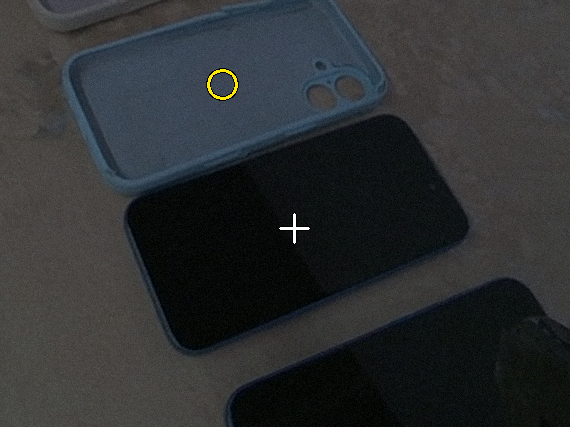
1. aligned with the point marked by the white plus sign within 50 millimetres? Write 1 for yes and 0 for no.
0
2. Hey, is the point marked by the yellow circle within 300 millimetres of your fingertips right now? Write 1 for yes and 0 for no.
1
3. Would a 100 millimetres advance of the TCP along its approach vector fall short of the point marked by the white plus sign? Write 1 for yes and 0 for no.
1
